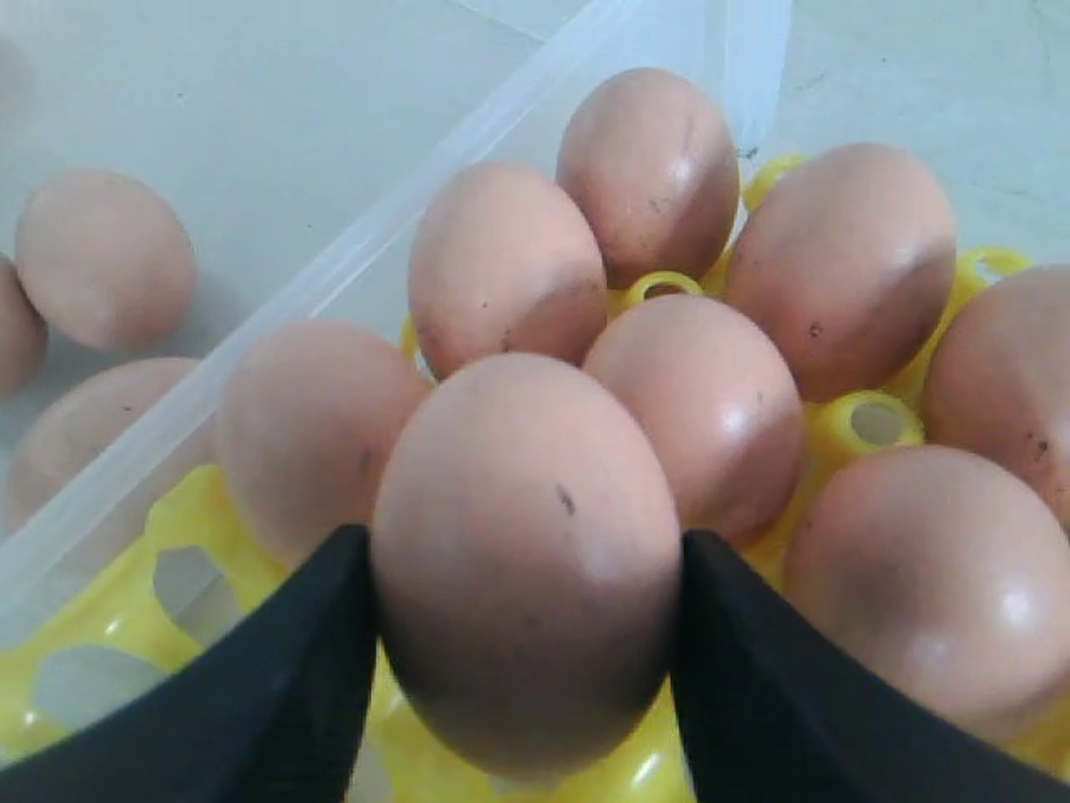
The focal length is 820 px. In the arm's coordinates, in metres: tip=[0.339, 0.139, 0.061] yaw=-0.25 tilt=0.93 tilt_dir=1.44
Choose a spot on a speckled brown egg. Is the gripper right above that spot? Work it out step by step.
Speckled brown egg: at (647, 166)
Going straight down, the gripper lands at: (528, 587)
Error right in the image ≈ 0.023 m
Error up in the image ≈ 0.092 m
Image right, in the arm's axes = (cos(yaw), sin(yaw)) = (cos(-0.25), sin(-0.25)) = (0.969, -0.247)
Image up, in the arm's axes = (-sin(yaw), cos(yaw)) = (0.247, 0.969)
Move = error right · image right + error up · image up = 0.023 · (0.969, -0.247) + 0.092 · (0.247, 0.969) = (0.045, 0.083) m
New position = tip + move = (0.339, 0.139) + (0.045, 0.083) = (0.384, 0.222) m
Length of the move = √(0.045² + 0.083²) = 0.094 m
Lined up (within 0.02 m)? 0.094 ≥ 0.02, so no
